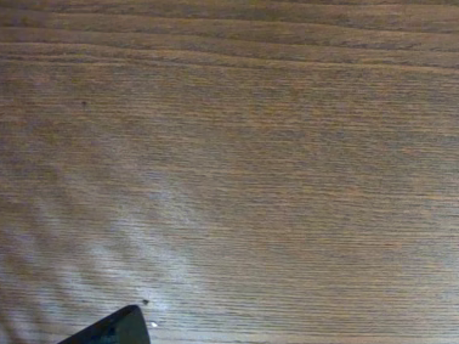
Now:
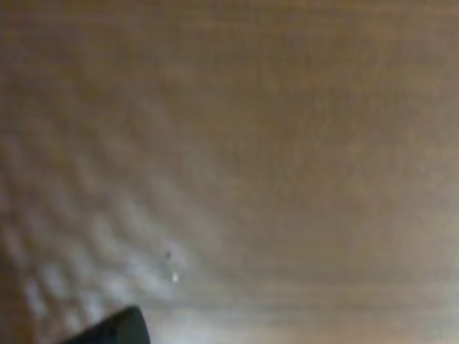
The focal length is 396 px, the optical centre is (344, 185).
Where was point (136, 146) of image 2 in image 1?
[104, 189]
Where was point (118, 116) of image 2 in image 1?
[81, 157]
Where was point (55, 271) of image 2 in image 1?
[22, 316]
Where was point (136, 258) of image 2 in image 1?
[110, 303]
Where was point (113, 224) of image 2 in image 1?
[83, 269]
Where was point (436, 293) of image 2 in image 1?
[439, 343]
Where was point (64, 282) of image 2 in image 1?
[34, 326]
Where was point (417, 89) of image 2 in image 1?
[421, 132]
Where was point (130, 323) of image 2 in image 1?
on the gripper
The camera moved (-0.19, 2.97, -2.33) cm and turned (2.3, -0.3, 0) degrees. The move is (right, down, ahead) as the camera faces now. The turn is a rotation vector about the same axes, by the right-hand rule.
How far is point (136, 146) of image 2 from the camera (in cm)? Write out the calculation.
Match in image 1: (104, 189)
Lens distortion: small
Corrected for the turn = (104, 189) rotated by (-2.3, 0.3, 0) degrees = (107, 205)
Shift in y = 205 - 146 = 59 px
Pixels from centre = 205 - 185 = 20 px
Depth = (focal length * move down - pixels from centre * move ahead) / shift = (396 * 2.97 - 20 * (-2.33)) / 59 = (1176.12 - (-46.6)) / 59 = 1222.72 / 59 = 20.7 cm
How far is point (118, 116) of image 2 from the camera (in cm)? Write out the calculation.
Match in image 1: (81, 157)
Lens distortion: small
Corrected for the turn = (81, 157) rotated by (-2.3, 0.3, 0) degrees = (85, 173)
Shift in y = 173 - 116 = 57 px
Pixels from centre = 173 - 185 = -12 px
Depth = (focal length * move down - pixels from centre * move ahead) / shift = (396 * 2.97 - (-12) * (-2.33)) / 57 = (1176.12 - 27.96) / 57 = 1148.16 / 57 = 20.1 cm
